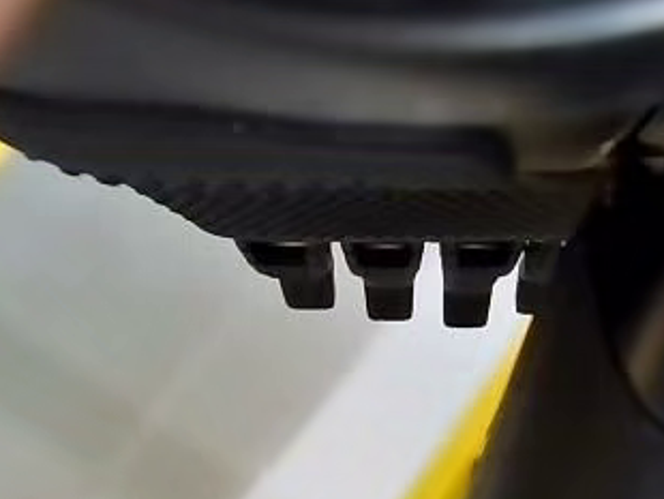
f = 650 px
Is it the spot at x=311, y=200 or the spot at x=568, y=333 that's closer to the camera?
The spot at x=568, y=333.
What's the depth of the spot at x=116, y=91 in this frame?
Approximately 6.6 cm.
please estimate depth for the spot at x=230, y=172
Approximately 7.3 cm.
